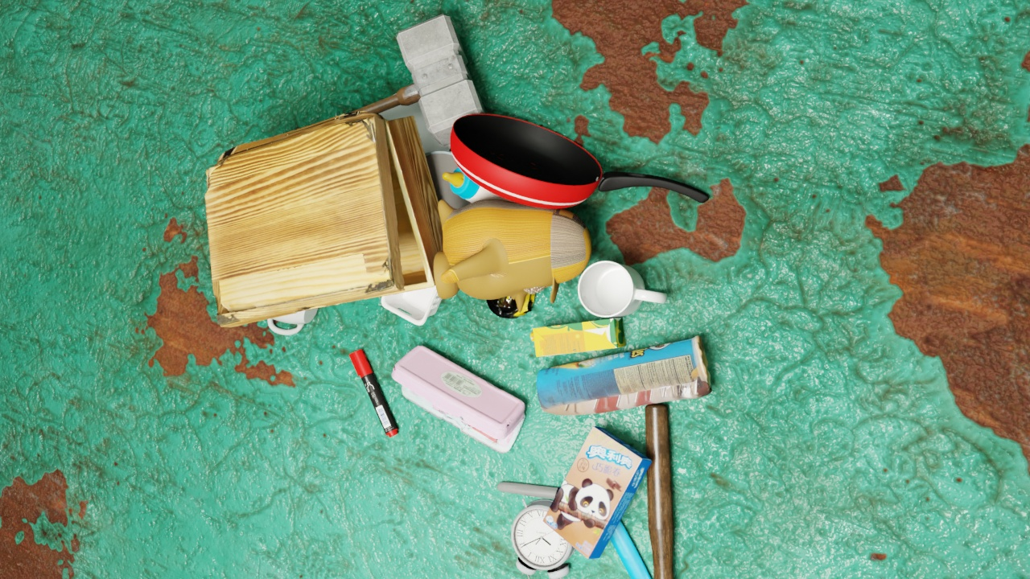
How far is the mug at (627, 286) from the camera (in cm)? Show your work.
Opposite edges: (577, 294), (666, 294)
True size across the view ≈ 12.0 cm
Apparent size = 666 − 577 = 89 px
Focal length ≈ 740 px
Distance = focal length × true size / apparent size = 740 × 12.0 / 89 = 99.8 cm
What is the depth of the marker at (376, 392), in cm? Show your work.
Opposite edges: (355, 351), (395, 435)
True size across the view ≈ 14.6 cm
Apparent size = √((395 − 355)² + (435 − 351)²) = 93 px
Distance = focal length × true size / apparent size = 740 × 14.6 / 93 = 116.2 cm
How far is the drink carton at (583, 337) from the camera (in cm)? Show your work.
Opposite edges: (533, 342), (623, 332)
True size across the view ≈ 12.6 cm
Apparent size = √((623 − 533)² + (342 − 332)²) = 91 px
Distance = focal length × true size / apparent size = 740 × 12.6 / 91 = 102.5 cm
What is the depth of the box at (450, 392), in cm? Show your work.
Opposite edges: (395, 363), (519, 432)
True size across the view ≈ 21.0 cm
Apparent size = √((519 − 395)² + (432 − 363)²) = 142 px
Distance = focal length × true size / apparent size = 740 × 21.0 / 142 = 109.4 cm
